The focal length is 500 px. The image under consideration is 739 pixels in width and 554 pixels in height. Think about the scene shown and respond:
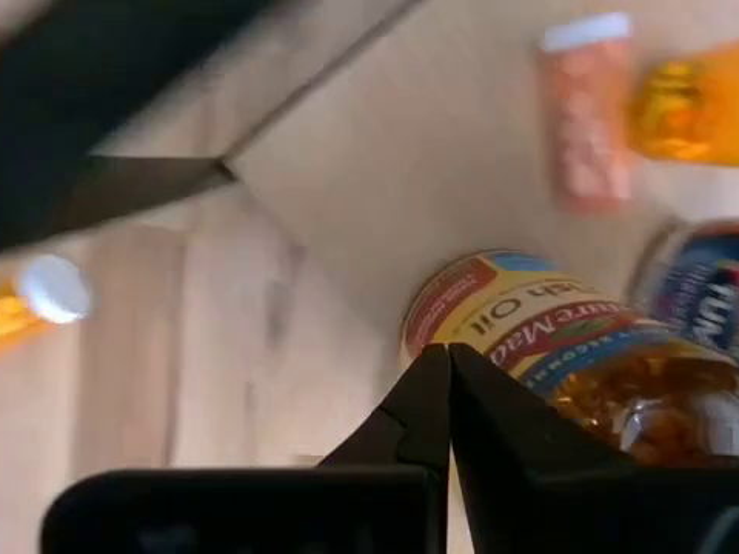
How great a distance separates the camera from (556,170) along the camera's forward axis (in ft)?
0.601

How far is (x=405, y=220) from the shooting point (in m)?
0.182

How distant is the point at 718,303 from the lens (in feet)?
0.510

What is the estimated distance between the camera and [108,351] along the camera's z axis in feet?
0.725

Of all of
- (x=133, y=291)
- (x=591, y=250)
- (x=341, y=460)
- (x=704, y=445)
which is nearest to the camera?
(x=341, y=460)

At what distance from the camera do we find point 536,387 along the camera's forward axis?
0.106 meters

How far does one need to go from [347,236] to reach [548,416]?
121 mm

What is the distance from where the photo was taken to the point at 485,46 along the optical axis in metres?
0.170

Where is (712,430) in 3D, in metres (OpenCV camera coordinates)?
(0.065, 0.029, 0.090)

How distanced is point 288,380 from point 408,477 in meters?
0.207

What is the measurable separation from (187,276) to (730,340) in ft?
0.668

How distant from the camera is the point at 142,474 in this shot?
0.120 feet

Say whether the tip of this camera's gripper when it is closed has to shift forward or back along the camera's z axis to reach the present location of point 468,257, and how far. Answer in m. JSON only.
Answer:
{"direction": "forward", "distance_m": 0.075}

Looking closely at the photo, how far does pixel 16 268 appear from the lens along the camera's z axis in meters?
0.208

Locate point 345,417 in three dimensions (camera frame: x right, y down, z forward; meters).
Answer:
(-0.011, 0.068, 0.243)

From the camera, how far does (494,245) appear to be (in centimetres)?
18.9

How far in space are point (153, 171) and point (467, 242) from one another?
126 mm

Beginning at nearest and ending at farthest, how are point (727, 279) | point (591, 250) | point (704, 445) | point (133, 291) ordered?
point (704, 445) → point (727, 279) → point (591, 250) → point (133, 291)

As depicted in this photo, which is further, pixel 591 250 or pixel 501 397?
pixel 591 250

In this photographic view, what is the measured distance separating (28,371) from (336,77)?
0.177m

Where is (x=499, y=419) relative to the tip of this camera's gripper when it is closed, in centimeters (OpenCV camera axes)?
(-0.1, 0.2, -3.9)

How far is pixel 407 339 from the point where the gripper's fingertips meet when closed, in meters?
0.075

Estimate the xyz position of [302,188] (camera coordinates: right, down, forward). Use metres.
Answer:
(-0.023, -0.030, 0.174)

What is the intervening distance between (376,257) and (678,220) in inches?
4.96

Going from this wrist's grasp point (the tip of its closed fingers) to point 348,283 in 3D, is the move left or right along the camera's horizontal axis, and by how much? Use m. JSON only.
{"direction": "left", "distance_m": 0.026}
